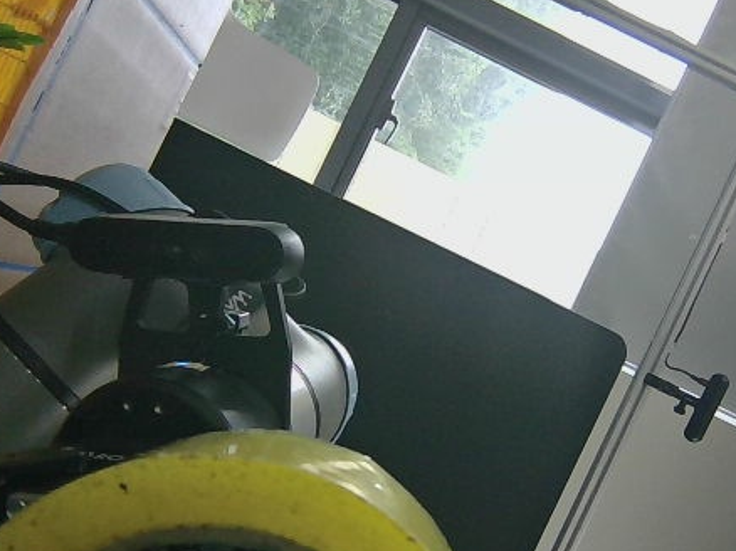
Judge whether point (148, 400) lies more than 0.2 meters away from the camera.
Yep
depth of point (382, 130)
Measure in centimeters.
Roughly 285.1 centimeters
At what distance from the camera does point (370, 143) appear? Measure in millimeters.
Roughly 2853 millimeters
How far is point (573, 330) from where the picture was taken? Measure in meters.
Roughly 2.296 meters
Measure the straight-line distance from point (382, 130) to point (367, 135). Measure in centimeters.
Roughly 5.8 centimeters
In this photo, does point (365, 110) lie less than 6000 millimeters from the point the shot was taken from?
Yep
